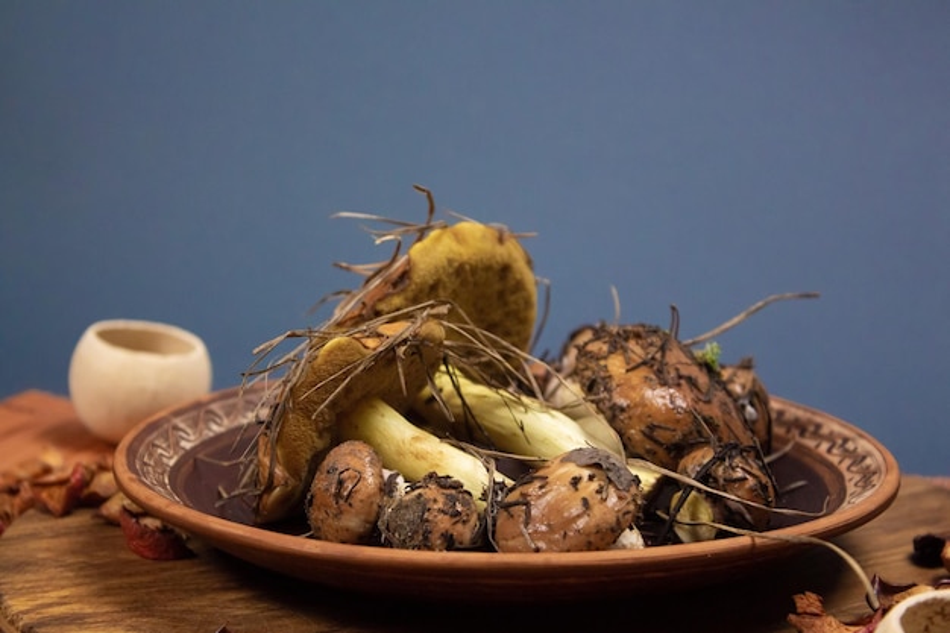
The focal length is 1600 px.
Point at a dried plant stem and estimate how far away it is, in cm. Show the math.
Pixel: (805, 542)
Edge pixels: (677, 521), (876, 592)
Size in the image = √((876 − 677)² + (592 − 521)²) = 211 px
Actual size ≈ 5.9 cm
Distance from the camera = focal length × actual size ÷ size in the image = 1600 × 5.9 ÷ 211 = 44.7 cm
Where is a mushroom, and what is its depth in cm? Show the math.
Pixel: (569, 504)
Edge pixels: (495, 530), (638, 481)
Size in the image = √((638 − 495)² + (530 − 481)²) = 151 px
Actual size ≈ 4.4 cm
Distance from the camera = focal length × actual size ÷ size in the image = 1600 × 4.4 ÷ 151 = 46.6 cm
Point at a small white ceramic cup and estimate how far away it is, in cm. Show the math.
Pixel: (134, 374)
Edge pixels: (70, 395), (207, 349)
Size in the image = √((207 − 70)² + (395 − 349)²) = 145 px
Actual size ≈ 6.6 cm
Distance from the camera = focal length × actual size ÷ size in the image = 1600 × 6.6 ÷ 145 = 72.8 cm
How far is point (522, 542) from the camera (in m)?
0.460
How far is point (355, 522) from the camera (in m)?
0.484
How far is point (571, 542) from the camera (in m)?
0.456
